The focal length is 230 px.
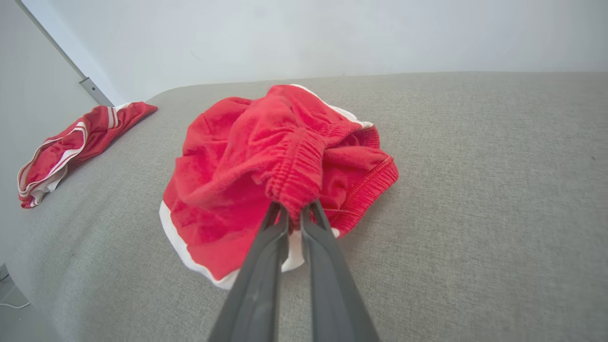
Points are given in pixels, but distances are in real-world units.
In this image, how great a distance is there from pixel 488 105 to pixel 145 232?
1.255 feet

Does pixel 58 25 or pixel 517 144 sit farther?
pixel 58 25

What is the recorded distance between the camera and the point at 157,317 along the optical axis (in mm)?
192

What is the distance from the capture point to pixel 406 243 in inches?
6.56

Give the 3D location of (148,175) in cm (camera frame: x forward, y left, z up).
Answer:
(30.4, 20.4, -0.6)

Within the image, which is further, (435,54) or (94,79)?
(94,79)

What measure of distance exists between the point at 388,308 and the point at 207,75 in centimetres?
74.0

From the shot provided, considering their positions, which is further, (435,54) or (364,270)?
(435,54)

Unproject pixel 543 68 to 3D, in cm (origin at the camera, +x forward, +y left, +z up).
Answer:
(37.0, -40.6, 17.3)

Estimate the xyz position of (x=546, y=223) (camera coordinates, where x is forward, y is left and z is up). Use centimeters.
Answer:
(15.0, -16.4, -3.5)

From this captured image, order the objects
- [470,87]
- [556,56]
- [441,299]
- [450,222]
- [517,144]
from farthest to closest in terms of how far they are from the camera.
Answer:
[556,56] > [470,87] > [517,144] > [450,222] > [441,299]

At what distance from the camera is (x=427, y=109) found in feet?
0.814

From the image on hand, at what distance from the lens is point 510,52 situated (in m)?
0.375

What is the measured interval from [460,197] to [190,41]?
722 mm

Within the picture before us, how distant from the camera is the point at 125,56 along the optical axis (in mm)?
764

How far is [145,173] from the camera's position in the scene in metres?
0.309

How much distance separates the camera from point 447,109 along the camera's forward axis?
0.791 feet

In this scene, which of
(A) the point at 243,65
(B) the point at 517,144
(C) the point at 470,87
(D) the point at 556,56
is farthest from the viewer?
(A) the point at 243,65

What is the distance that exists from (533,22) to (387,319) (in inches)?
18.86

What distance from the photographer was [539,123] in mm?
201

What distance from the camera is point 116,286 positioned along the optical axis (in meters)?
0.220

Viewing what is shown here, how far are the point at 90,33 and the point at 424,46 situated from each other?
40.43 inches
